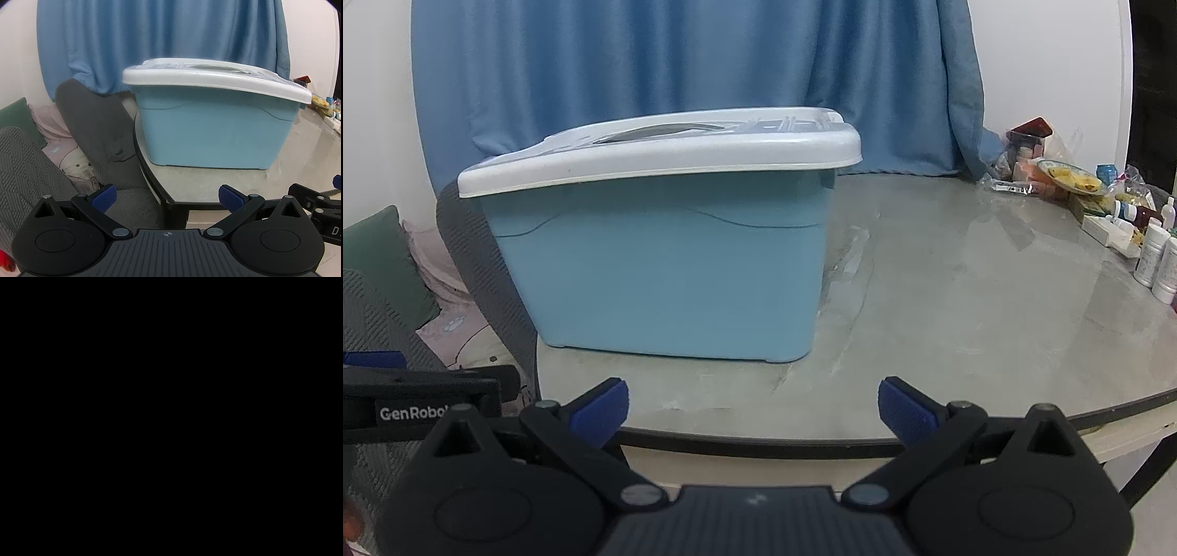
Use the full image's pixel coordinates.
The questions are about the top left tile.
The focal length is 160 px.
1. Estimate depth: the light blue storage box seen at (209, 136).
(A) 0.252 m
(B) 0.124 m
A
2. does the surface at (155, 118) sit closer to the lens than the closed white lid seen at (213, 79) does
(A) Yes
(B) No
B
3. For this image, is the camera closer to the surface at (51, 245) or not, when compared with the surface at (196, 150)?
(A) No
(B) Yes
B
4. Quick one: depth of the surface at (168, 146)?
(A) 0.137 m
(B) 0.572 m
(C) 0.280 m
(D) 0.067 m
C
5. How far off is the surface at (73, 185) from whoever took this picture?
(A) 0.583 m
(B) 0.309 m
A
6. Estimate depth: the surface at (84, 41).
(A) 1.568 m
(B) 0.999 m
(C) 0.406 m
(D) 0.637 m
D
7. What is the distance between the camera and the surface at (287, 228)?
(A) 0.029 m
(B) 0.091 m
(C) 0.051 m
C
